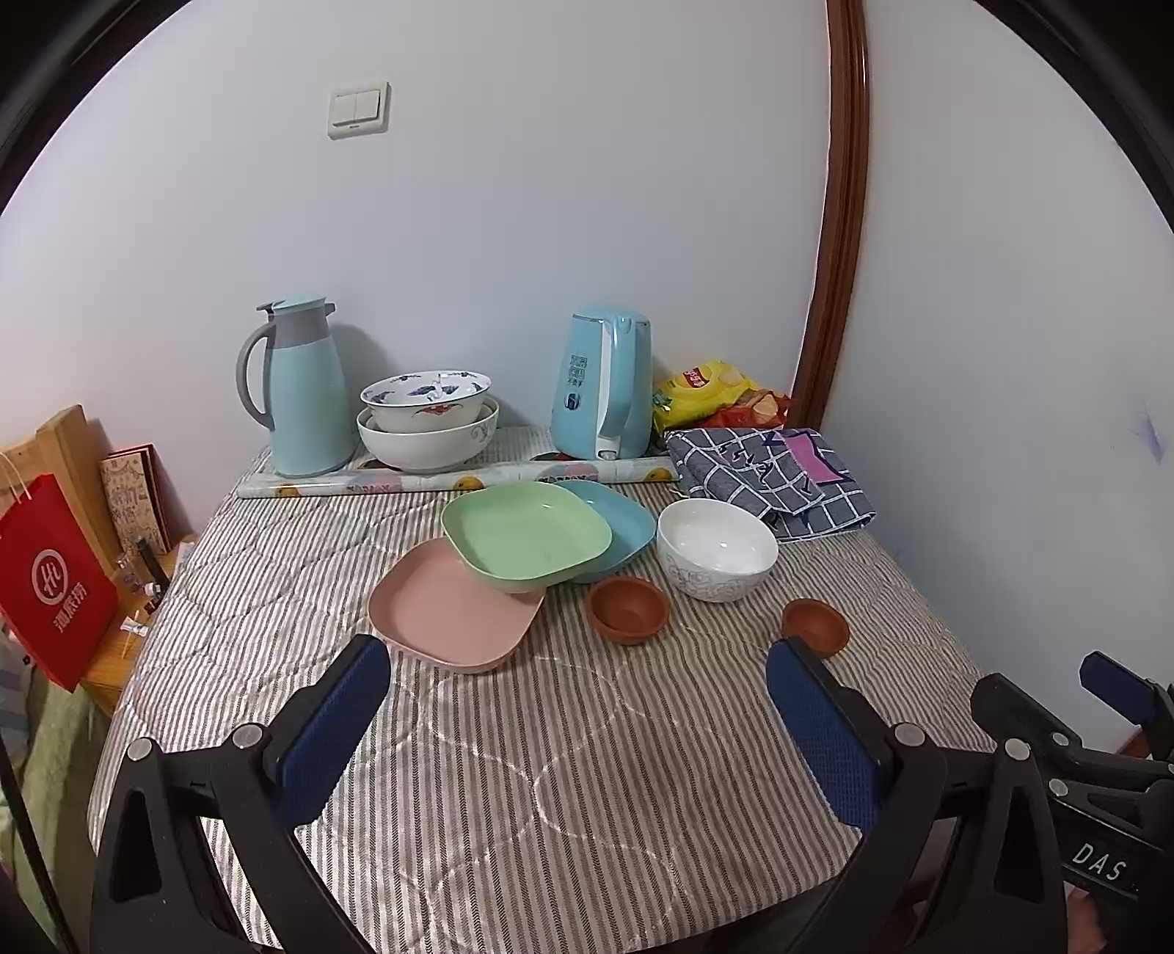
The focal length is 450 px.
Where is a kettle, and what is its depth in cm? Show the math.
Pixel: (601, 419)
Edge pixels: (601, 308), (601, 459)
Size in the image = 459 - 308 = 151 px
Real size ≈ 19.7 cm
Depth = focal length · real size / size in the image = 450 · 19.7 / 151 = 58.7 cm
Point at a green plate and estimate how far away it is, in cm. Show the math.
Pixel: (523, 538)
Edge pixels: (457, 552), (599, 516)
Size in the image = √((599 - 457)² + (552 - 516)²) = 146 px
Real size ≈ 13.7 cm
Depth = focal length · real size / size in the image = 450 · 13.7 / 146 = 42.2 cm
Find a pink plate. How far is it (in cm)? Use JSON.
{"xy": [430, 607], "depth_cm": 38.1}
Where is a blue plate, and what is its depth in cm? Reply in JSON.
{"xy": [633, 525], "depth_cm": 48.8}
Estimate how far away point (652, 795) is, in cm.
26.0
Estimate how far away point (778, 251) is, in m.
0.635
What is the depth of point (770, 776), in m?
0.270
